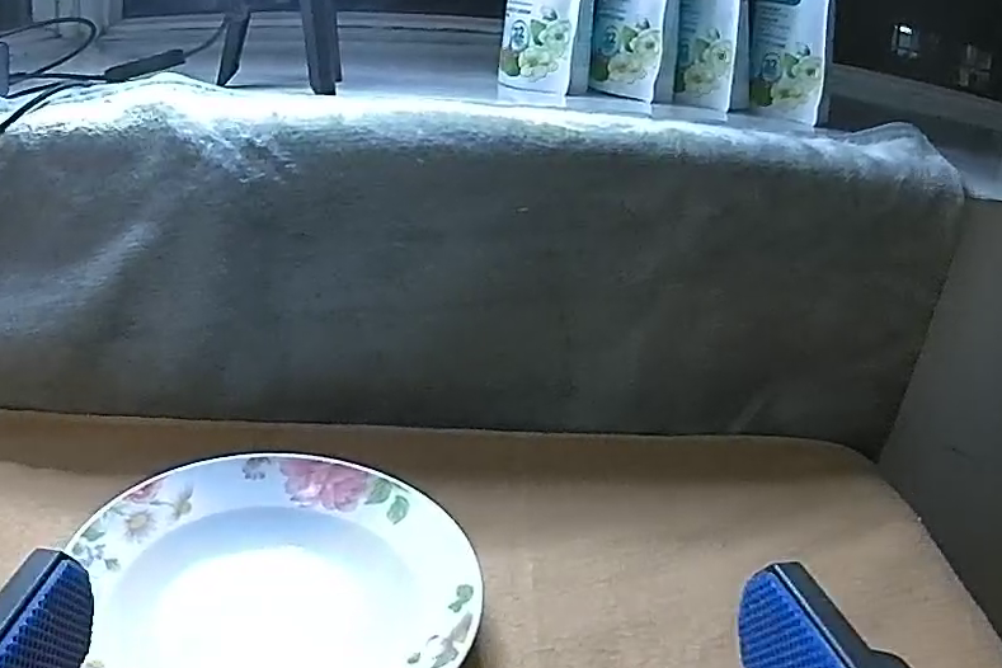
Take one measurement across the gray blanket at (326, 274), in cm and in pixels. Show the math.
Physical span ≈ 17.0 cm
Endpoints: (318, 420), (336, 101)
Span in pixels = √((336 - 318)² + (420 - 101)²) = 320 px
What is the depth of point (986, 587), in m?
0.489
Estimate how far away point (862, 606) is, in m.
0.322
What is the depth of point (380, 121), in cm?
37.5
